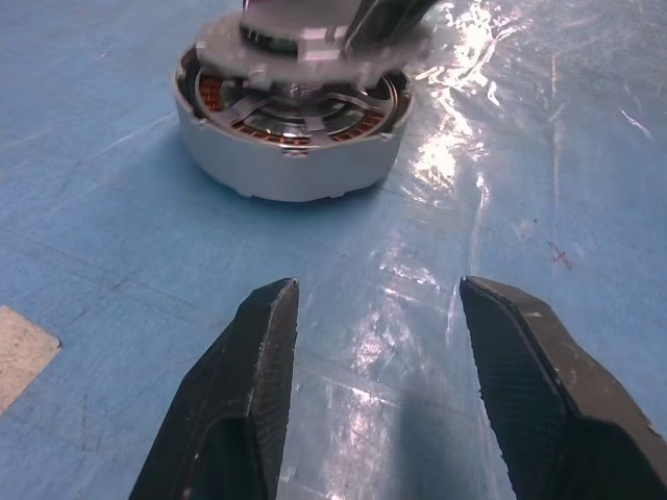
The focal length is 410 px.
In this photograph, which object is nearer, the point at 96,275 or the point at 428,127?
the point at 96,275

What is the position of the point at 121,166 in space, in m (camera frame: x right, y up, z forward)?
(-0.086, 0.035, 0.164)

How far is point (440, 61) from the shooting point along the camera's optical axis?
260 mm

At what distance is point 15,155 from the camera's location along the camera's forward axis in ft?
0.53

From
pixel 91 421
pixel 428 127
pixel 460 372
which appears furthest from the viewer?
pixel 428 127

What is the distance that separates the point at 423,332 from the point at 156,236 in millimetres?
96

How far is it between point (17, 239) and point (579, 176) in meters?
0.23

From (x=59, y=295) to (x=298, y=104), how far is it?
0.10 m

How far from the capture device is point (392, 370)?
0.396 feet

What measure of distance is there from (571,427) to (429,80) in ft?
0.73

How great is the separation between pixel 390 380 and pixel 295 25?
12.3 centimetres

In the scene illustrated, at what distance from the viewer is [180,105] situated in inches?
5.62

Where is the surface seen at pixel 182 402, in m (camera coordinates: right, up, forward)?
(-0.024, -0.024, 0.065)

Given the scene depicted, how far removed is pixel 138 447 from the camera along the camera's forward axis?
0.10 meters

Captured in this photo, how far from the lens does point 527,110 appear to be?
0.23 m

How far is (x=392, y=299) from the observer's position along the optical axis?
13.7 centimetres

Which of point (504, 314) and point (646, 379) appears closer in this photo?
point (504, 314)

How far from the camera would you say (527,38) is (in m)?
0.30

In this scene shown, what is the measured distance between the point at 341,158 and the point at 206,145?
0.05m

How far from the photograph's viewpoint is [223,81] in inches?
5.97

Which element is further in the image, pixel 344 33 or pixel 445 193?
pixel 445 193

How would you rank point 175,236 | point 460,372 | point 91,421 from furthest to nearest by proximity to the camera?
1. point 175,236
2. point 460,372
3. point 91,421

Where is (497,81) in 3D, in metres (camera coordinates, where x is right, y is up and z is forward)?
(0.101, 0.106, 0.252)
